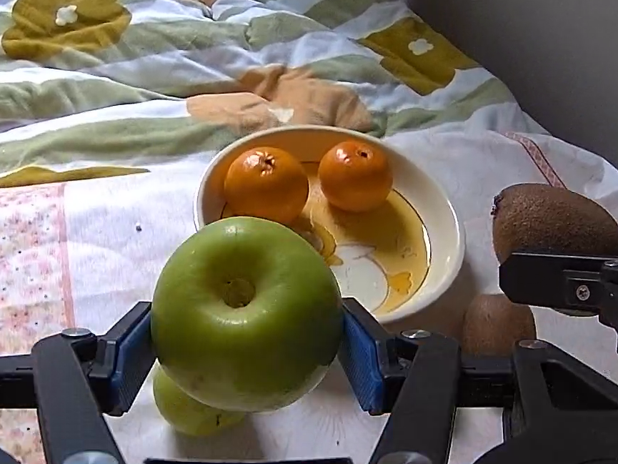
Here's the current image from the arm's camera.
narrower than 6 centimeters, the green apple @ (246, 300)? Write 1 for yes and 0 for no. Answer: 1
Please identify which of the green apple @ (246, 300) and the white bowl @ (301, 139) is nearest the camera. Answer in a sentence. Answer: The nearer one is the green apple.
